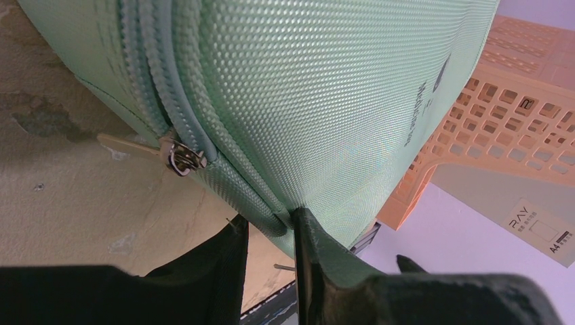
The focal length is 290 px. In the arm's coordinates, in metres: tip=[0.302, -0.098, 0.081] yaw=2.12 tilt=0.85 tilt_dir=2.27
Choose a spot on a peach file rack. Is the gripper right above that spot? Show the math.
Peach file rack: at (504, 132)
Where the gripper would land: (276, 214)
Offset right in the image ≈ 0.318 m
Offset up in the image ≈ -0.080 m (measured in the arm's xy plane; from this camera angle, the point appears above the landing spot)
Image right, in the arm's axes = (cos(yaw), sin(yaw)) = (cos(2.12), sin(2.12)) = (-0.522, 0.853)
Image up, in the arm's axes = (-sin(yaw), cos(yaw)) = (-0.853, -0.522)
Move = offset right · image right + offset up · image up = 0.318 · (-0.522, 0.853) + (-0.080) · (-0.853, -0.522) = (-0.098, 0.313) m
New position = tip + move = (0.302, -0.098) + (-0.098, 0.313) = (0.204, 0.215) m
Length of the move = √((-0.098)² + 0.313²) = 0.328 m
Lined up (within 0.02 m)? 0.328 ≥ 0.02, so no
